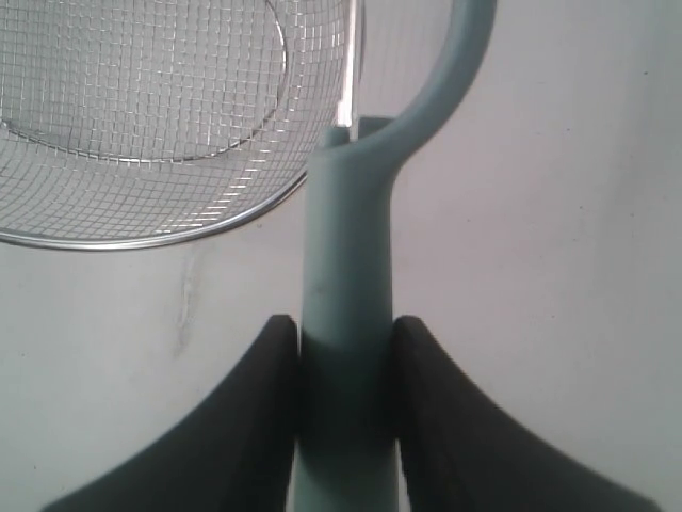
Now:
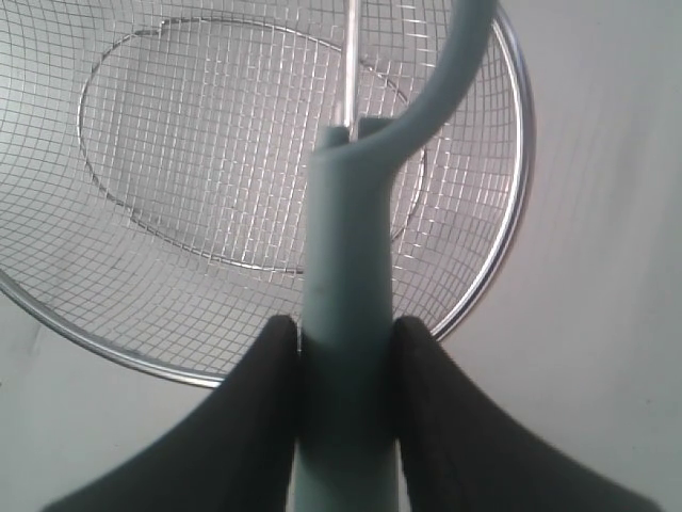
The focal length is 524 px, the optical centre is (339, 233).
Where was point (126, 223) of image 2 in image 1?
[5, 135]
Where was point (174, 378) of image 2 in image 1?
[85, 244]
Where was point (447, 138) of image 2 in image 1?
[299, 28]
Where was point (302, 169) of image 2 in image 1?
[178, 66]
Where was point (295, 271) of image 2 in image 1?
[182, 159]
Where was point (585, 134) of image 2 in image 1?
[403, 19]
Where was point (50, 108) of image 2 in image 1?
out of view
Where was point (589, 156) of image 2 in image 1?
[408, 36]
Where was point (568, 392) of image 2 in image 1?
[409, 220]
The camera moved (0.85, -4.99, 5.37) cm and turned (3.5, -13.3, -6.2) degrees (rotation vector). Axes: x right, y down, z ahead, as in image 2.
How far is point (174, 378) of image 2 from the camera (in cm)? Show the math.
In image 1: (85, 244)
Lens distortion: small
With the camera's turn undone = (85, 244) rotated by (-3.5, 13.3, 6.2) degrees = (220, 255)
Disparity in y = 255 − 378 = -123 px
Pixels from centre = 255 − 233 = 22 px
Depth = (focal length × move down − pixels from centre × move ahead) / disparity = (524 × (-4.99) − 22 × 5.37) / (-123) = (-2614.76 − 118.14) / (-123) = -2732.9 / (-123) = 22.2 cm
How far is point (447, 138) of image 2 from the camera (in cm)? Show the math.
In image 1: (299, 28)
Lens distortion: small
With the camera's turn undone = (299, 28) rotated by (-3.5, 13.3, 6.2) degrees = (441, 65)
Disparity in y = 65 − 138 = -73 px
Pixels from centre = 65 − 233 = -168 px
Depth = (focal length × move down − pixels from centre × move ahead) / disparity = (524 × (-4.99) − (-168) × 5.37) / (-73) = (-2614.76 − (-902.16)) / (-73) = -1712.6 / (-73) = 23.5 cm
